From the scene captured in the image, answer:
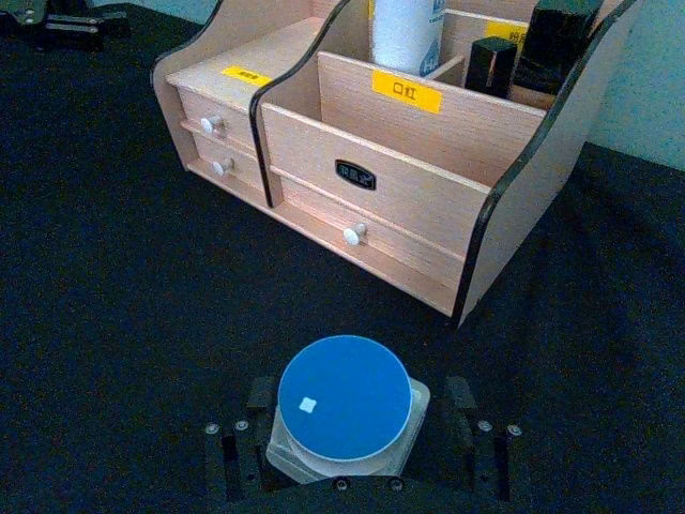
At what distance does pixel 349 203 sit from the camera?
26.8 cm

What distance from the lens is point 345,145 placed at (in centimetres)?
24.0

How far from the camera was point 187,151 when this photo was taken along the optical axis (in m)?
0.368

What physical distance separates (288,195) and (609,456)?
9.85 inches

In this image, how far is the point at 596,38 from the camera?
0.207 m

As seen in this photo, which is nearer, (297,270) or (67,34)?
(297,270)

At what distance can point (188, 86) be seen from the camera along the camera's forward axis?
12.27 inches

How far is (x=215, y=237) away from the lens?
0.316 m

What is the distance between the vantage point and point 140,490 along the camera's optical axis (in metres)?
0.197

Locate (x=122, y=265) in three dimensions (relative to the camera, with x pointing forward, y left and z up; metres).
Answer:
(0.300, 0.156, -0.006)

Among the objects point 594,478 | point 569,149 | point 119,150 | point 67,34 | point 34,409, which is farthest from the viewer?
point 119,150

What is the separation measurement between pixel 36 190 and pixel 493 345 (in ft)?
1.294

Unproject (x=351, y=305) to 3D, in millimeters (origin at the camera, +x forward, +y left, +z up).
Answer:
(266, -7, -30)

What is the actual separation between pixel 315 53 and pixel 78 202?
23.5 centimetres

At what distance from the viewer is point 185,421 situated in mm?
219

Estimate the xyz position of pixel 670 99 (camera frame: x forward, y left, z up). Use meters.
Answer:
(0.339, -0.268, 0.129)

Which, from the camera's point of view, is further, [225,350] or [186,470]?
[225,350]

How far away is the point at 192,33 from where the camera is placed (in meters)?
0.639

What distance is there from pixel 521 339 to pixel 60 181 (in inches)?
15.71

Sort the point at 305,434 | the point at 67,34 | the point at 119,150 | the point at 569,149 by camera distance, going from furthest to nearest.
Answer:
1. the point at 119,150
2. the point at 67,34
3. the point at 569,149
4. the point at 305,434

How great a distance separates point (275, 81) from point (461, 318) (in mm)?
191

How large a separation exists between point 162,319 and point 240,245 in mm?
76

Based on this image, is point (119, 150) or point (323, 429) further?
point (119, 150)
